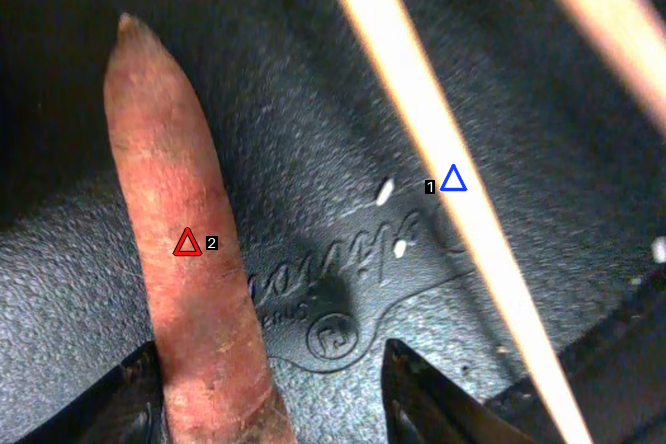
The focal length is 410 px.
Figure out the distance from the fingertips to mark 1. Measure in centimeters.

About 5.6 centimeters

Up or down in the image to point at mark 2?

Up

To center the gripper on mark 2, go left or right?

Left

